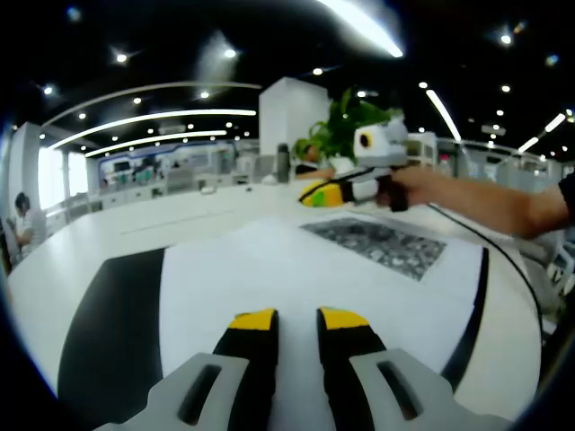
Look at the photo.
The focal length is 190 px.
Q: Depth of the point at [354, 121] from the viewer? Reply in plain English.
A: Maybe 49.1cm.
Q: camera to the point at [166, 95] distance pls
Reply in plain English.
A: Its depth is about 289.4cm.
Q: How far is the point at [309, 368] from where the picture was taken? Reply in plain English.
A: 8.1cm.
Q: Out of the point at [159, 283] and the point at [266, 109], which one is the farther away? Reply in plain English.
A: I'd go with the point at [266, 109].
Q: Checking: how far is the point at [242, 86] from my camera right now? Reply in plain English.
A: About 325.6cm from the camera.
Q: i need the depth for the point at [158, 213]
Reply in plain English.
A: Looks like 47.0cm.
